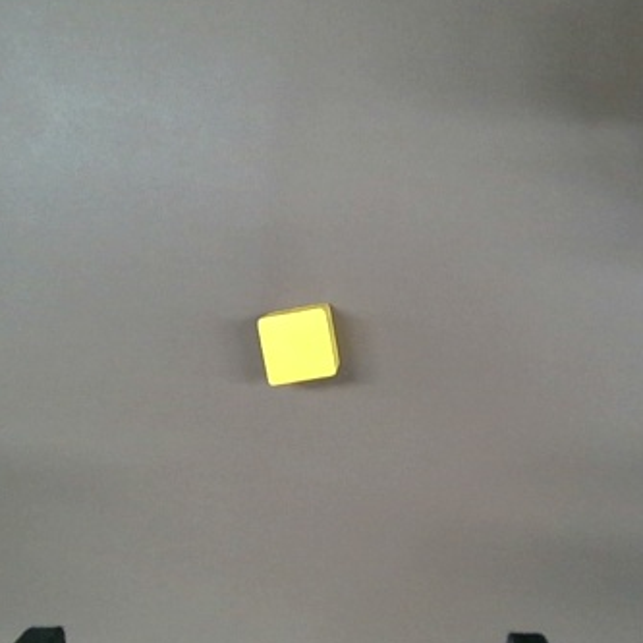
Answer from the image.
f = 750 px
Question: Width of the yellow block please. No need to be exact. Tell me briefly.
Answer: In reality, the yellow block is 5 cm wide.

